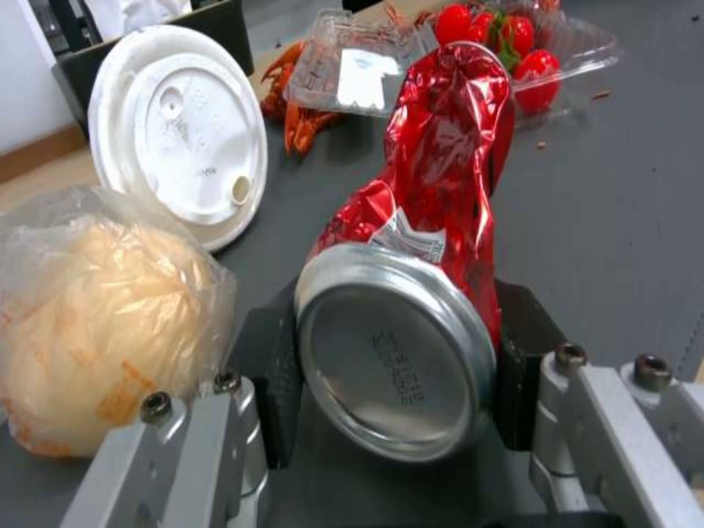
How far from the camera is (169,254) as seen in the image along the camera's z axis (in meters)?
0.131

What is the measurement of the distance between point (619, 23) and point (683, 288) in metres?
0.237

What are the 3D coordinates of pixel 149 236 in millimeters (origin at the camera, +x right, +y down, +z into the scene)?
(-74, -9, 131)

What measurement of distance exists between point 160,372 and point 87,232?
4.5cm

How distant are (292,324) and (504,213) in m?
0.114

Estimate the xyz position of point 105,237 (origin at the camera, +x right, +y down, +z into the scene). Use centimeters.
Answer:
(-8.6, -0.9, 12.6)

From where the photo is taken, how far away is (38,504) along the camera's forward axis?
0.416ft

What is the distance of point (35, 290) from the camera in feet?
0.386

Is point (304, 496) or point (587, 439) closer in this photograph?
point (587, 439)

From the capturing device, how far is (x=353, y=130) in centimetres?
26.7

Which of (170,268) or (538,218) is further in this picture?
(538,218)

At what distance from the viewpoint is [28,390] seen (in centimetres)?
11.7

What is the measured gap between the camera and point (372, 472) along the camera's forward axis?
114 millimetres

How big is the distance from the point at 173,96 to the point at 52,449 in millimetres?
118

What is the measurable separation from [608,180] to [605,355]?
0.272 feet

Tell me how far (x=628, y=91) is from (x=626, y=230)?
0.111 meters

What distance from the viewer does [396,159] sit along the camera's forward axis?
0.110 m

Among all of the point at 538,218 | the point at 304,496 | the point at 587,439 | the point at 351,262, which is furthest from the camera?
the point at 538,218

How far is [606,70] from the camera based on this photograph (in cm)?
23.4

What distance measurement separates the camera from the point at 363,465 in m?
0.116

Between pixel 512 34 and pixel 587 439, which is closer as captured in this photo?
pixel 587 439

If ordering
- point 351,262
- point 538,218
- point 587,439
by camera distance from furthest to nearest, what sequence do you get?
1. point 538,218
2. point 351,262
3. point 587,439

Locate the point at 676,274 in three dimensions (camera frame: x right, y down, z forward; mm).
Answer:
(117, 1, 127)
